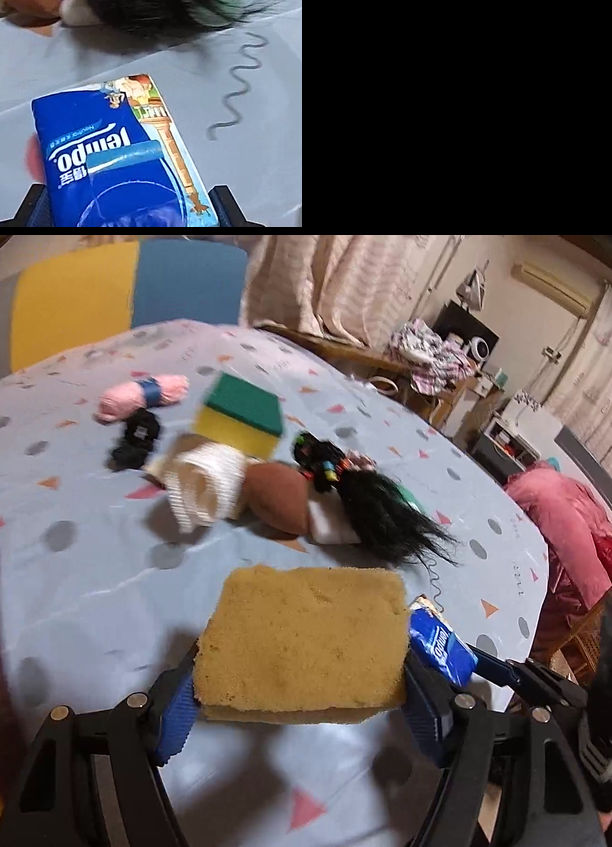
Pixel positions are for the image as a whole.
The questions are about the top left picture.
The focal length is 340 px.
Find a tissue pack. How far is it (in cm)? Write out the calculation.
Position in the image: (125, 174)
Edges: (48, 193), (193, 162)
Size in pixels = √((193 − 48)² + (193 − 162)²) = 148 px
Actual size ≈ 5.0 cm
Distance = focal length × actual size / size in pixels = 340 × 5.0 / 148 = 11.5 cm
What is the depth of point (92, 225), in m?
0.099
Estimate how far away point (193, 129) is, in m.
0.150
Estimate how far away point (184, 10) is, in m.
0.169
